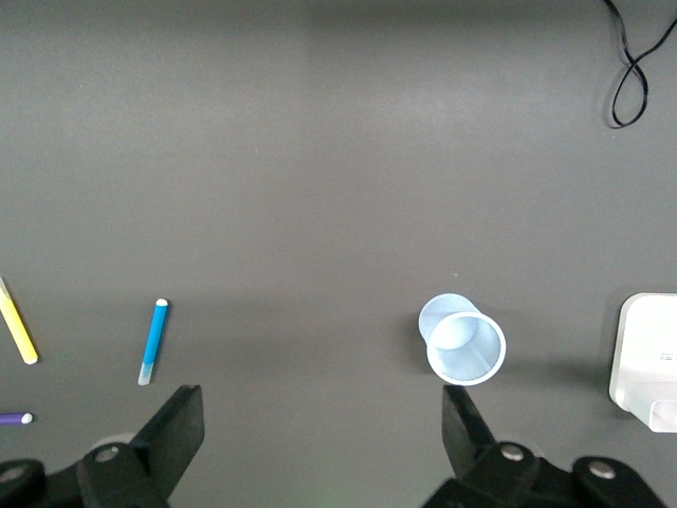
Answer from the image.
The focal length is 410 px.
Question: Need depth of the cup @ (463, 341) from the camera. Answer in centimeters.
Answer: 53.7 centimeters

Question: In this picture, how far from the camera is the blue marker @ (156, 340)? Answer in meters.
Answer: 0.574 meters

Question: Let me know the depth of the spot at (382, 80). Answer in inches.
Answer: 20.0 inches

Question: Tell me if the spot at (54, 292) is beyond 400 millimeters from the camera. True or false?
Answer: true

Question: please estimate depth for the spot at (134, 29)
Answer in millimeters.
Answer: 506 millimeters

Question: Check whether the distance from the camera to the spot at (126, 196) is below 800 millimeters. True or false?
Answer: true

